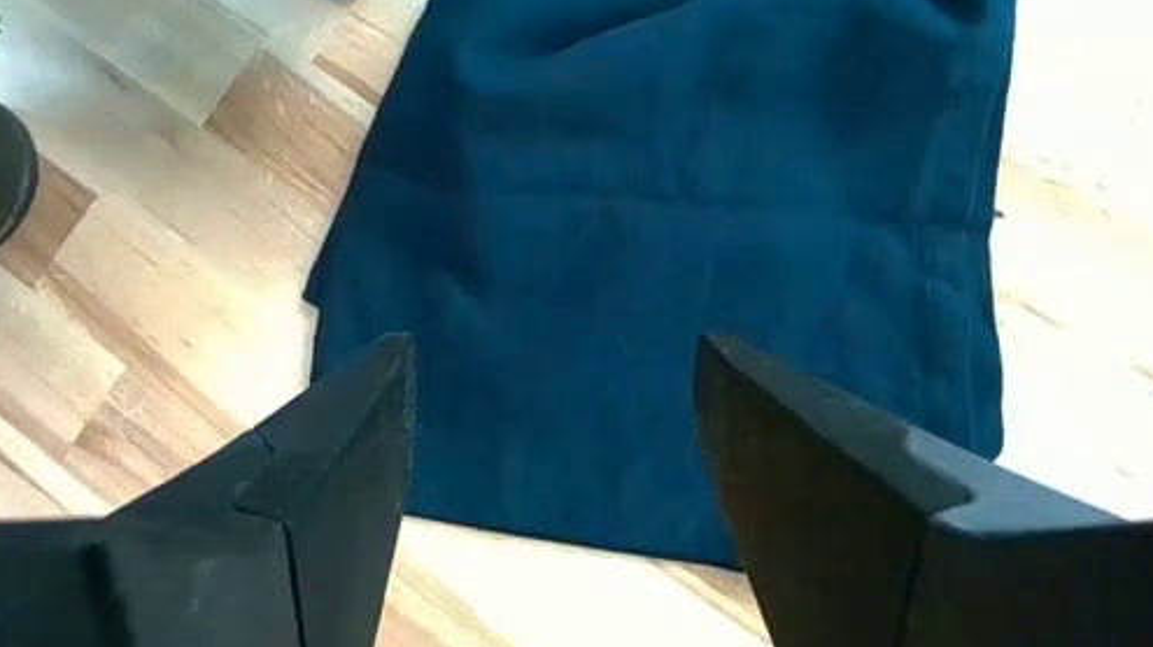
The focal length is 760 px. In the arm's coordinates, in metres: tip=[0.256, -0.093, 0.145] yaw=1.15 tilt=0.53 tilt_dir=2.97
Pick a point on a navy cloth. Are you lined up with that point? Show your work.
Navy cloth: pixel (711, 212)
Where the gripper would land: (588, 355)
Gap right in the picture ≈ 0.042 m
Gap up in the picture ≈ 0.048 m
Picture right, in the arm's axes = (cos(yaw), sin(yaw)) = (cos(1.15), sin(1.15)) = (0.408, 0.913)
Picture up, in the arm's axes = (-sin(yaw), cos(yaw)) = (-0.913, 0.408)
Move = gap right × picture right + gap up × picture up = 0.042 × (0.408, 0.913) + 0.048 × (-0.913, 0.408) = (-0.027, 0.058) m
Goal = tip + move = (0.256, -0.093) + (-0.027, 0.058) = (0.229, -0.035) m
Distance to move = √((-0.027)² + 0.058²) = 0.064 m
Lined up (within 0.02 m)? 0.064 ≥ 0.02, so no
